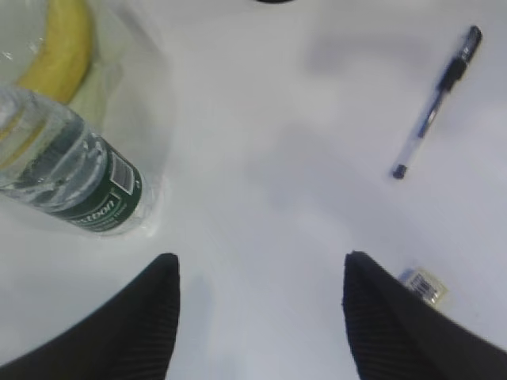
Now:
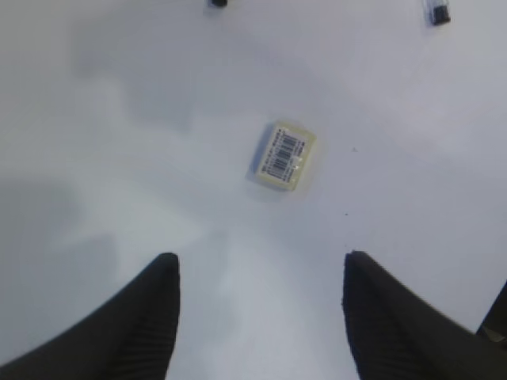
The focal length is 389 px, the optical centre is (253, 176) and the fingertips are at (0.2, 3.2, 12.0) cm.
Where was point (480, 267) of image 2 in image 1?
out of view
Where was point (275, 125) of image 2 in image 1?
[415, 270]
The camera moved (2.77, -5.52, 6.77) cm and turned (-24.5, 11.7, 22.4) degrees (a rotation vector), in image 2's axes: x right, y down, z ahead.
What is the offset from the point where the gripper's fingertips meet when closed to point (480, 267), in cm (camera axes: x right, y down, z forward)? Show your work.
Match in image 1: out of view, so can't triangulate
Depth ≈ 21.9 cm
Right of the camera ≈ 12.6 cm
Down from the camera ≈ 5.0 cm
Offset = (right, down, depth) - fingertips = (12.6, 5.0, 21.9) - (0.2, 3.2, 12.0) = (12.4, 1.8, 9.9) cm
Between the fingers? no
